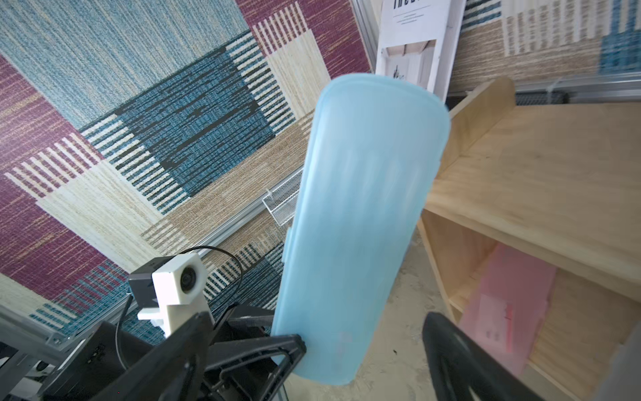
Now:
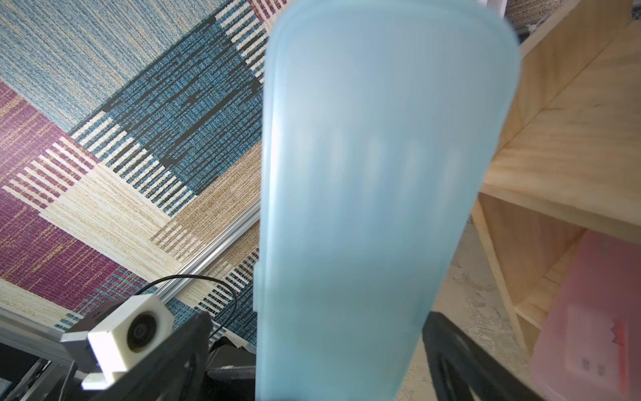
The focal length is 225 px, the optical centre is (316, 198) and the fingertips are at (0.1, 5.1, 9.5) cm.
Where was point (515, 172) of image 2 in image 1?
[440, 194]
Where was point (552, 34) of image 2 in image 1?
[465, 109]
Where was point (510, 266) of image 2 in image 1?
[444, 265]
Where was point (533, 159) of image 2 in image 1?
[451, 187]
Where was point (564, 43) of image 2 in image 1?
[472, 116]
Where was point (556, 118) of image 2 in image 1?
[466, 162]
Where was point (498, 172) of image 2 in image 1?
[432, 194]
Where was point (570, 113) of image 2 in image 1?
[474, 160]
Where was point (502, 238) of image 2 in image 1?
[437, 242]
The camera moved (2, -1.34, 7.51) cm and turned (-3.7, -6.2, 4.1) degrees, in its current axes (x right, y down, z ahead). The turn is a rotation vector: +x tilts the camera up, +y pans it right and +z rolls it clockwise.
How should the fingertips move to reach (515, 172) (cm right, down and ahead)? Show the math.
In image 1: (440, 194)
Lens distortion: small
With the camera's turn undone = (440, 194) rotated by (3.7, 6.2, -4.1) degrees = (473, 168)
Disparity in x = 473 − 515 = -42 px
Pixels from centre = 473 − 316 = 157 px
Depth = (focal length × move right − pixels from centre × move ahead) / disparity = (225 × 2 − 157 × 7.51) / (-42) = (450 − 1179.07) / (-42) = -729.07 / (-42) = 17.4 cm
Right of the camera = (x − centre x) × depth / focal length = (515 − 316) × 17.4 / 225 = 15.4 cm
Down from the camera = (y − centre y) × depth / focal length = (172 − 198) × 17.4 / 225 = -2.0 cm
Offset = (right, down, depth) − fingertips = (15.4, -2.0, 17.4) − (0.1, 5.1, 9.5) = (15.3, -7.1, 7.9) cm
Is that point where the fingertips would close? no
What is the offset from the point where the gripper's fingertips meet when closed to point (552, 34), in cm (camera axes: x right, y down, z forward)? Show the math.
In image 1: (465, 109)
Lens distortion: small
With the camera's turn undone = (465, 109) rotated by (3.7, 6.2, -4.1) degrees = (500, 71)
Disparity in x = 500 − 552 = -52 px
Pixels from centre = 500 − 316 = 184 px
Depth = (focal length × move right − pixels from centre × move ahead) / disparity = (225 × 2 − 184 × 7.51) / (-52) = (450 − 1381.84) / (-52) = -931.84 / (-52) = 17.9 cm
Right of the camera ≈ 18.8 cm
Down from the camera ≈ -12.1 cm
Offset = (right, down, depth) − fingertips = (18.8, -12.1, 17.9) − (0.1, 5.1, 9.5) = (18.7, -17.2, 8.4) cm
Is that point where the fingertips would close? no
